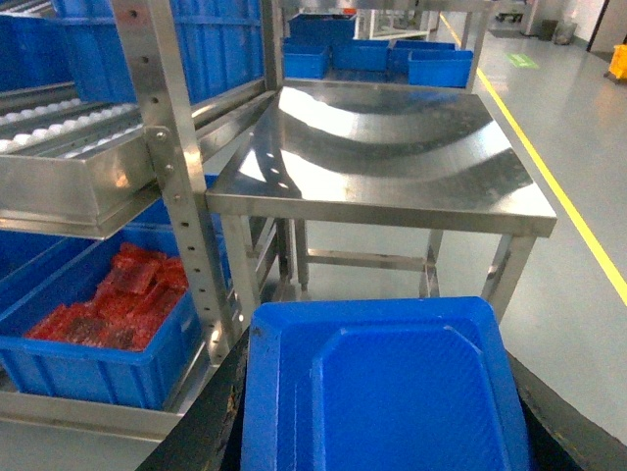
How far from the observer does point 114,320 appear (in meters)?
0.90

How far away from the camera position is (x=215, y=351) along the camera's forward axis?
2.776ft

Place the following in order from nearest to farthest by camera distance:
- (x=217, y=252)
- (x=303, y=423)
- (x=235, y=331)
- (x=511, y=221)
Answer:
(x=303, y=423)
(x=511, y=221)
(x=217, y=252)
(x=235, y=331)

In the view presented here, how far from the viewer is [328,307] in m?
0.07

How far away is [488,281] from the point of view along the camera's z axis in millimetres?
712

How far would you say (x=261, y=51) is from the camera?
1107mm

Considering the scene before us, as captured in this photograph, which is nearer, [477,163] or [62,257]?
[477,163]

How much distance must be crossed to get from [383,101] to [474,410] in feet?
3.48

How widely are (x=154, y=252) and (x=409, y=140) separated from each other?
29.95 inches

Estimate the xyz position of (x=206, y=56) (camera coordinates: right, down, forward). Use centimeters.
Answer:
(-25.1, -40.7, 84.7)

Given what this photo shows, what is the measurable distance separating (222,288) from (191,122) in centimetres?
32.6

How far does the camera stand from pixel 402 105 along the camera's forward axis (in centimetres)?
101.6

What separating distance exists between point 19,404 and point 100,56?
2.468ft

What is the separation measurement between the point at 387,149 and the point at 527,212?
30.1cm

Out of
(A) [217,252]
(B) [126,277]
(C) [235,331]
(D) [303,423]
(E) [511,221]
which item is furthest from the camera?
(B) [126,277]

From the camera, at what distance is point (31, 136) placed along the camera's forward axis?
24.70 inches

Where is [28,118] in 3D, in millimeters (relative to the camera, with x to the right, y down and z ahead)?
(-585, -254, 784)

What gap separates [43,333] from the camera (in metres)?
0.83

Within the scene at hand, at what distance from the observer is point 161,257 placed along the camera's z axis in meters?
1.10

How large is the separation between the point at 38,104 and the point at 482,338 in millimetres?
1120

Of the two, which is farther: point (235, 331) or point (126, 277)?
point (126, 277)

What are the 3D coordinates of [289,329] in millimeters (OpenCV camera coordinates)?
(-6, 15, 70)

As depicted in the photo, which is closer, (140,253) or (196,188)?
(196,188)
